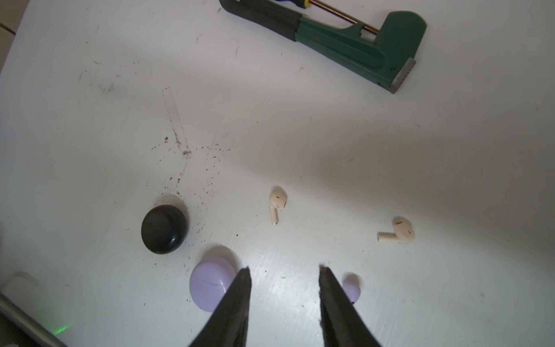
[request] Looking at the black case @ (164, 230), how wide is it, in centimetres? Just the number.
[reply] 4.9
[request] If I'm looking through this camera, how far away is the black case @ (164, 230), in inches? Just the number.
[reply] 8.1
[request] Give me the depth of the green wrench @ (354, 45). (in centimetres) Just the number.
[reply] 18.4
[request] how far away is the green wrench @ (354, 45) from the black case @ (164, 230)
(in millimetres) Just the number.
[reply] 259
